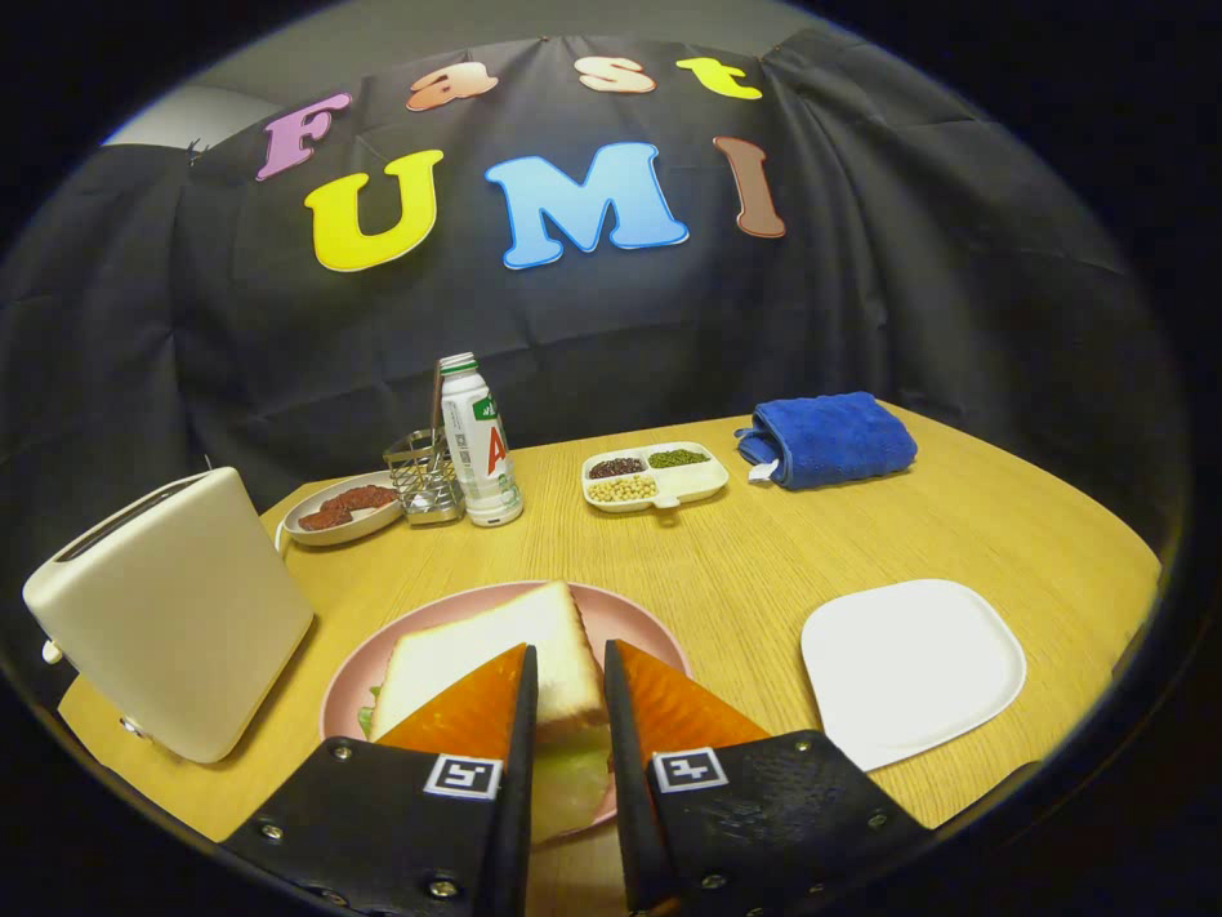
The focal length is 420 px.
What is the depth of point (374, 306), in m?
0.687
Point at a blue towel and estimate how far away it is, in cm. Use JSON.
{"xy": [834, 436], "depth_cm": 39.1}
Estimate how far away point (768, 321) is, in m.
0.704
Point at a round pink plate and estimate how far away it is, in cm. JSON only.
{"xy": [616, 621], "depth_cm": 26.2}
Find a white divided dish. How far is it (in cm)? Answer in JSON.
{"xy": [686, 481], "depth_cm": 44.2}
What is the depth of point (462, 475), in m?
0.436
